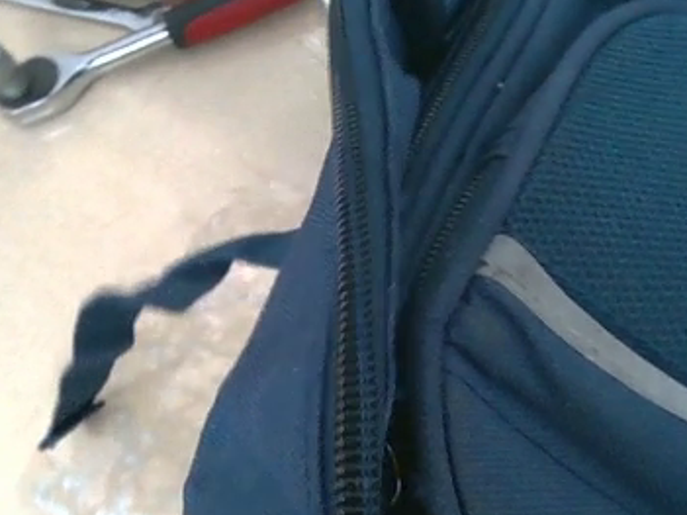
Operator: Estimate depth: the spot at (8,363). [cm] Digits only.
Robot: 31.2
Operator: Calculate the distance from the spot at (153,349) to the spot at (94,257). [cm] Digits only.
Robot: 5.0
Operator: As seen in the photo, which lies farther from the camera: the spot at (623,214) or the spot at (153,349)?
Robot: spot at (153,349)
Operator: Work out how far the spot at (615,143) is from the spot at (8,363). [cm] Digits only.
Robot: 24.5
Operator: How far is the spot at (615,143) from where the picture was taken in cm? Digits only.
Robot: 20.5
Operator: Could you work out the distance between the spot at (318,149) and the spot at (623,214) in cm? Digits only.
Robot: 14.9
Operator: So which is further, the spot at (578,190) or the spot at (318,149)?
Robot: spot at (318,149)
